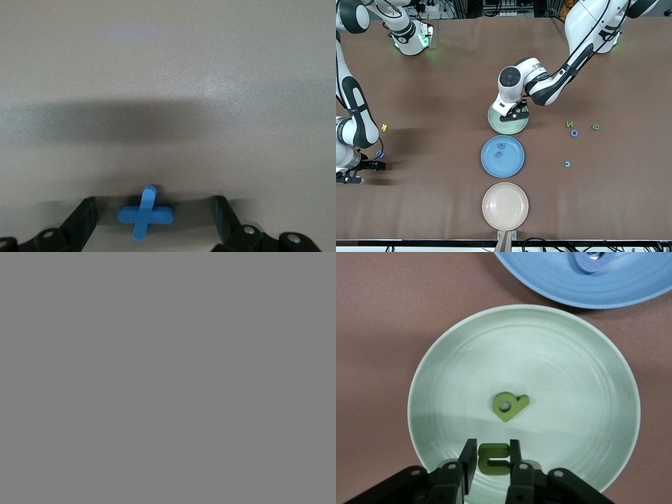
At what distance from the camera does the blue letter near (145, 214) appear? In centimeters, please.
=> 13.5
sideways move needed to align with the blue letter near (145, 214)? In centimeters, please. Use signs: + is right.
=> -0.5
